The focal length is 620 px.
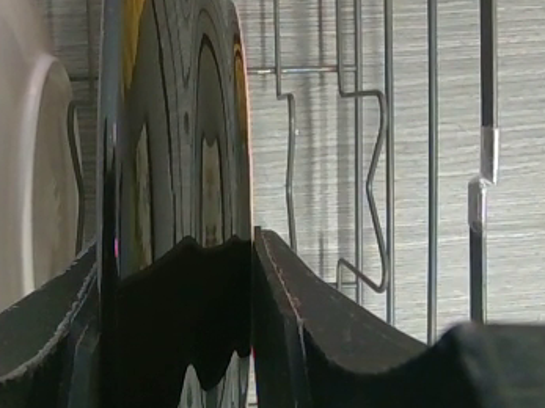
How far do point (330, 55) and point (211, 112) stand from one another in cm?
19.6

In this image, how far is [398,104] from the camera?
1.091 feet

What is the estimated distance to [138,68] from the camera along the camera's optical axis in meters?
0.105

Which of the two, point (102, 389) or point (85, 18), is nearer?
point (102, 389)

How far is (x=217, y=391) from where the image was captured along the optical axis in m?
0.147

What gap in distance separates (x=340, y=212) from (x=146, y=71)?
9.35 inches

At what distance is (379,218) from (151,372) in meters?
0.244

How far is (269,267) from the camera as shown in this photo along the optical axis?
0.371 feet

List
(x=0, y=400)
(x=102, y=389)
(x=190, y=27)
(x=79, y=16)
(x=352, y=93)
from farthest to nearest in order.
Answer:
(x=352, y=93), (x=79, y=16), (x=190, y=27), (x=102, y=389), (x=0, y=400)

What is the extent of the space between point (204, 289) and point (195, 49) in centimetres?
5.3

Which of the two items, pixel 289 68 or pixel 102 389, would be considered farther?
pixel 289 68

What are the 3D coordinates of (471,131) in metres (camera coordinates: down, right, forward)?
(-0.040, 0.106, 0.340)

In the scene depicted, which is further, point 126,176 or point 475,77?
point 475,77

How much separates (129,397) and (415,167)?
263 mm

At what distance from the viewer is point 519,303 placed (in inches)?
14.09

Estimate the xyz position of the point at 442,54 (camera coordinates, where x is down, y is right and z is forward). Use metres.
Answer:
(-0.080, 0.089, 0.332)

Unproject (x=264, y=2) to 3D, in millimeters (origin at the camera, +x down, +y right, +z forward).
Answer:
(-104, -4, 314)

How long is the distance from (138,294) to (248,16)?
238 mm

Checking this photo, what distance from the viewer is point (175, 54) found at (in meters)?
0.121

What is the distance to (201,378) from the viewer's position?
0.444 feet

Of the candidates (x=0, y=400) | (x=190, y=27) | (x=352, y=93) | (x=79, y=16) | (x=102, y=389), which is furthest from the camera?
(x=352, y=93)

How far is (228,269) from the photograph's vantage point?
0.151 metres

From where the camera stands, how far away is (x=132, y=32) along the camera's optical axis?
0.102 m
